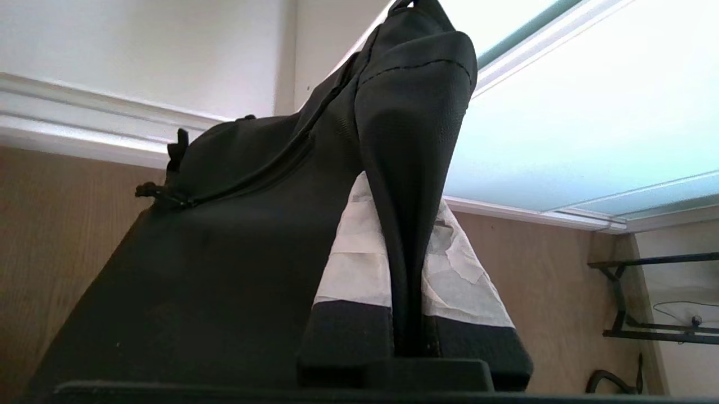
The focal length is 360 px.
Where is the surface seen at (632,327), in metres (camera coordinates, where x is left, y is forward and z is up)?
(-0.936, 1.243, -0.430)

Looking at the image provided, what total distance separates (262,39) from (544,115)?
26.35 inches

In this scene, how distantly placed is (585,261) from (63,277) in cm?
148.6

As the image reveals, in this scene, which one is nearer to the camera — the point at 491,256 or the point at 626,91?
the point at 626,91

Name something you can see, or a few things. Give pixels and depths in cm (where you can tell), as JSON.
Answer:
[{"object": "soft black bag", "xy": [236, 224]}, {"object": "frosted door", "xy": [561, 129], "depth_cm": 64.1}]

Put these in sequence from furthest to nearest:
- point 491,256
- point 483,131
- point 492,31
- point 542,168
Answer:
point 491,256
point 542,168
point 483,131
point 492,31

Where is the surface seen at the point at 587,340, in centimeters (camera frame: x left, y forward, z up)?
(-74.4, 118.8, -45.3)

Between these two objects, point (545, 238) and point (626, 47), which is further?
point (545, 238)

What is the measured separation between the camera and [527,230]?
1208 millimetres

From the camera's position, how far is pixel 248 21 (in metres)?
0.880

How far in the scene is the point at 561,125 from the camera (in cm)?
63.2

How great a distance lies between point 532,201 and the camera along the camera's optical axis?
1.081m

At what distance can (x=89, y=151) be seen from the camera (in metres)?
0.643

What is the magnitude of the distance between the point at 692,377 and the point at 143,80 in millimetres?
1824

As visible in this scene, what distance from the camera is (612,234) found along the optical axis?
143.7 centimetres

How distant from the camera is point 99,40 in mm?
695

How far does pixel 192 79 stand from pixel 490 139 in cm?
62.3

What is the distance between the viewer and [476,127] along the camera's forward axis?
2.015ft
